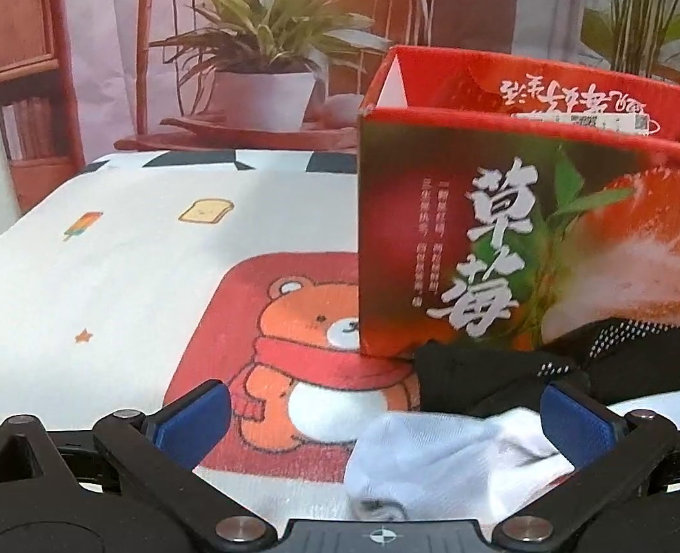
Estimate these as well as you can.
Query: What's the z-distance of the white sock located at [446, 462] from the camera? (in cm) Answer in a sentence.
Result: From the viewpoint of this photo, the white sock located at [446, 462] is 16.5 cm away.
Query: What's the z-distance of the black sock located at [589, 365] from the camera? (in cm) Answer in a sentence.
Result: From the viewpoint of this photo, the black sock located at [589, 365] is 20.5 cm away.
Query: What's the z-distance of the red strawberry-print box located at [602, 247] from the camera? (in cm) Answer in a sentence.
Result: From the viewpoint of this photo, the red strawberry-print box located at [602, 247] is 19.5 cm away.
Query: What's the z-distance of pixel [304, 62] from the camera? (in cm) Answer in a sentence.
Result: From the viewpoint of this photo, pixel [304, 62] is 61.4 cm away.
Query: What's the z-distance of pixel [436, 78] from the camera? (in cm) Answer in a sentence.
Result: From the viewpoint of this photo, pixel [436, 78] is 37.8 cm away.
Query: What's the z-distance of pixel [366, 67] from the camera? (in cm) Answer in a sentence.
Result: From the viewpoint of this photo, pixel [366, 67] is 60.9 cm away.
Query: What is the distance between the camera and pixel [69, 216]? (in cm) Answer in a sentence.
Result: The camera is separated from pixel [69, 216] by 40.9 cm.
